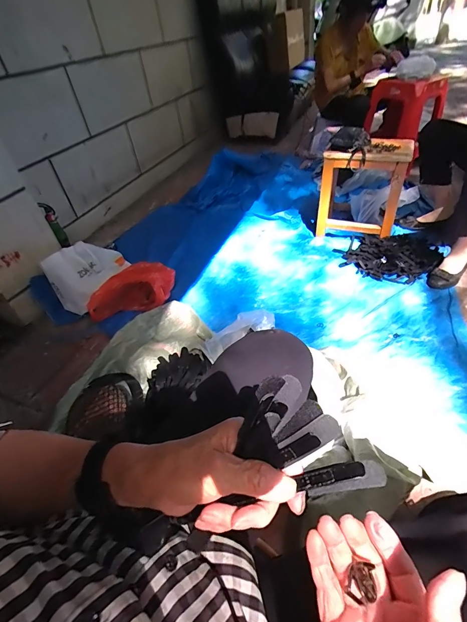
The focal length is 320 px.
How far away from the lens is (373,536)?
230 millimetres

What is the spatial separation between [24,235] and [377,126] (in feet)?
6.86

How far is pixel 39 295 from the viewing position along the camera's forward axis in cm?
119.1

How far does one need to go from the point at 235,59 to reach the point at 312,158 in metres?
0.87

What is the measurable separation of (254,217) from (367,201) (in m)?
0.56

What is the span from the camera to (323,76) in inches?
72.33

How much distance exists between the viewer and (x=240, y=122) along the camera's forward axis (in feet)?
7.80

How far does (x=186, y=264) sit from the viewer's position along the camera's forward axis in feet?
4.98

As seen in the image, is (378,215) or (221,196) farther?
(221,196)

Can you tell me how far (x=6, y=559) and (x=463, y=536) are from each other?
352 mm

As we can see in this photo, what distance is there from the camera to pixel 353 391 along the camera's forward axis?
0.75 m

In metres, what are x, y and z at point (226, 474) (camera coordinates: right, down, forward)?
(-0.005, 0.111, 0.216)

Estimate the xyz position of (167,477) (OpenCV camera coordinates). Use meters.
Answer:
(-0.046, 0.116, 0.220)

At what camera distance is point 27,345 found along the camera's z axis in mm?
1101

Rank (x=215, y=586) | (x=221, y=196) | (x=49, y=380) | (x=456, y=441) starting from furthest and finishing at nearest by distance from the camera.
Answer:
(x=221, y=196) → (x=49, y=380) → (x=456, y=441) → (x=215, y=586)

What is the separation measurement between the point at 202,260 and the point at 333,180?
2.257 feet

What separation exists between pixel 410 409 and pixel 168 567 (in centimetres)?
72.4

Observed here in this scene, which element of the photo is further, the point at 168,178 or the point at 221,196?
the point at 168,178

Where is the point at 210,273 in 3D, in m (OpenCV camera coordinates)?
(-0.099, -0.158, 1.343)

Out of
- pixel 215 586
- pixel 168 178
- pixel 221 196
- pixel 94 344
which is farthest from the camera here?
pixel 168 178

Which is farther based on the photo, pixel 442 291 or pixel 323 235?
pixel 323 235

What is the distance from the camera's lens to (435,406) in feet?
2.65

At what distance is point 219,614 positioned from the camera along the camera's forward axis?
0.25 metres
